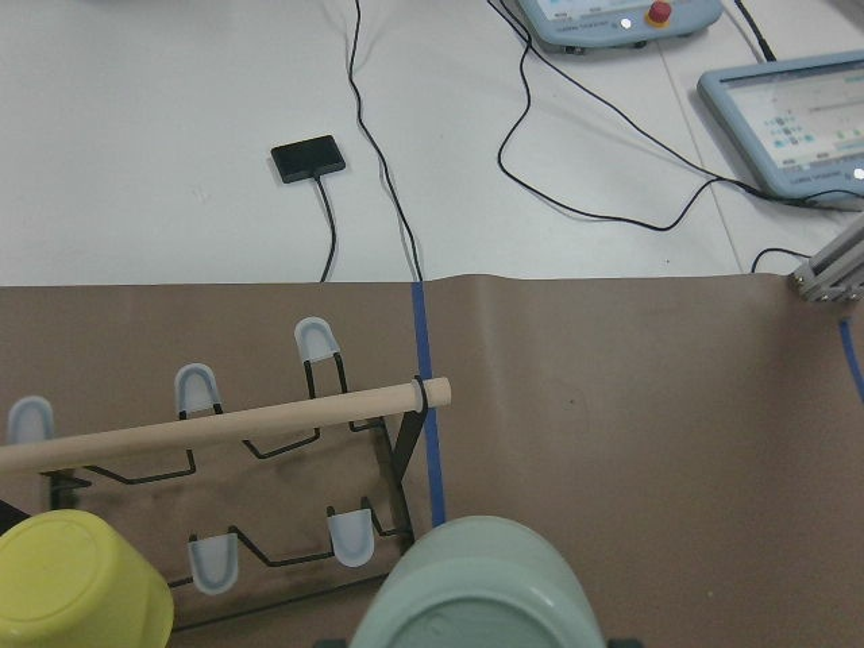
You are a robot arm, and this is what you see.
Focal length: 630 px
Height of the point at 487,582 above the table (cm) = 28.1
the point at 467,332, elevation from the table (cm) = 0.0
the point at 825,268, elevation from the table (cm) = 3.8
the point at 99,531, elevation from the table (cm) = 15.7
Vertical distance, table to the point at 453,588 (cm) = 28.0
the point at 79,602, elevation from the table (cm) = 16.9
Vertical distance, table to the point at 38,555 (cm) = 16.4
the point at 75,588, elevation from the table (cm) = 16.8
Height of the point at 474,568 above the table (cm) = 27.9
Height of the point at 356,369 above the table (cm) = 0.0
